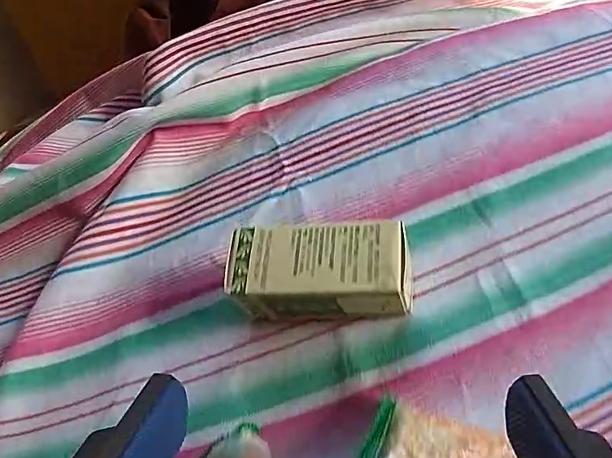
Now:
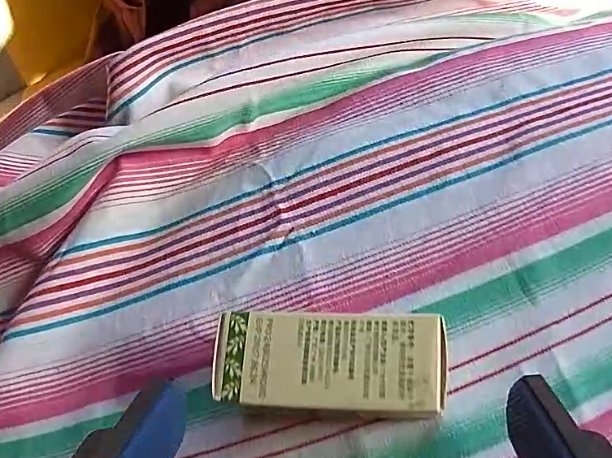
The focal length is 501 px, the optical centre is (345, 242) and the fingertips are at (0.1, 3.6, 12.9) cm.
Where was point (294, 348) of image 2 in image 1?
[288, 249]
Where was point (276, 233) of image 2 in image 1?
[281, 182]
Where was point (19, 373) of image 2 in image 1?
[63, 306]
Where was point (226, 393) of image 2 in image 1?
[235, 287]
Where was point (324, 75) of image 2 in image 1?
[321, 62]
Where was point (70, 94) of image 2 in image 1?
[108, 89]
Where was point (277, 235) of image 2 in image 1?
[281, 184]
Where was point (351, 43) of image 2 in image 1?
[342, 35]
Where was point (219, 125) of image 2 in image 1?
[235, 103]
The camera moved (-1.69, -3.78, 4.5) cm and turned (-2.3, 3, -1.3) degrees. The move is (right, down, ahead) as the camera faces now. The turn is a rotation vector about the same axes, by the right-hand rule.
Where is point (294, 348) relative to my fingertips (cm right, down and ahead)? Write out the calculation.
Match in image 1: (288, 249)
Lens distortion: small
Corrected for the turn = (288, 249) rotated by (2.3, -3, 1.3) degrees = (261, 227)
Shift in y = 227 - 348 = -121 px
Pixels from centre = 227 - 242 = -15 px
Depth = (focal length * move down - pixels from centre * move ahead) / shift = (501 * (-3.78) - (-15) * 4.5) / (-121) = (-1893.78 - (-67.5)) / (-121) = -1826.28 / (-121) = 15.1 cm
Right of the camera = (x - centre x) * depth / focal length = (294 - 345) * 15.1 / 501 = -1.5 cm
Down from the camera = (y - centre y) * depth / focal length = (348 - 242) * 15.1 / 501 = 3.2 cm
Offset = (right, down, depth) - fingertips = (-1.5, 3.2, 15.1) - (0.1, 3.6, 12.9) = (-1.6, -0.4, 2.2) cm
Between the fingers? no
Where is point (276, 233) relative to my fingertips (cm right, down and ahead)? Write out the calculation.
Match in image 1: (281, 182)
Lens distortion: small
Corrected for the turn = (281, 182) rotated by (2.3, -3, 1.3) degrees = (255, 159)
Shift in y = 159 - 233 = -74 px
Pixels from centre = 159 - 242 = -83 px
Depth = (focal length * move down - pixels from centre * move ahead) / shift = (501 * (-3.78) - (-83) * 4.5) / (-74) = (-1893.78 - (-373.5)) / (-74) = -1520.28 / (-74) = 20.5 cm
Right of the camera = (x - centre x) * depth / focal length = (276 - 345) * 20.5 / 501 = -2.8 cm
Down from the camera = (y - centre y) * depth / focal length = (233 - 242) * 20.5 / 501 = -0.4 cm
Offset = (right, down, depth) - fingertips = (-2.8, -0.4, 20.5) - (0.1, 3.6, 12.9) = (-2.9, -4.0, 7.6) cm
Between the fingers? no
